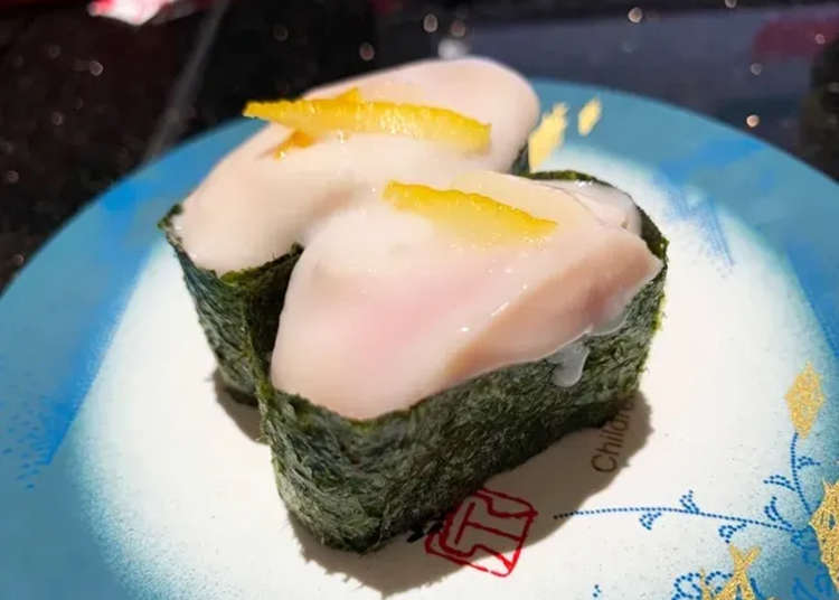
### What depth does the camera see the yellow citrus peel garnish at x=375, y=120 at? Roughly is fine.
about 0.18 m

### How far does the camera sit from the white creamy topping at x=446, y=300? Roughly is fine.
about 0.16 m

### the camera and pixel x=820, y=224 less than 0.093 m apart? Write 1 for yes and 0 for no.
0

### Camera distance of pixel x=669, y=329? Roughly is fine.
about 0.18 m

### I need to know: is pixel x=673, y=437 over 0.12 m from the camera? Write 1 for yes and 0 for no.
1

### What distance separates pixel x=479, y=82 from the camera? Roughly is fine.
about 0.19 m

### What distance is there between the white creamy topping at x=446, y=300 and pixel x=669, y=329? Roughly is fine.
about 0.04 m

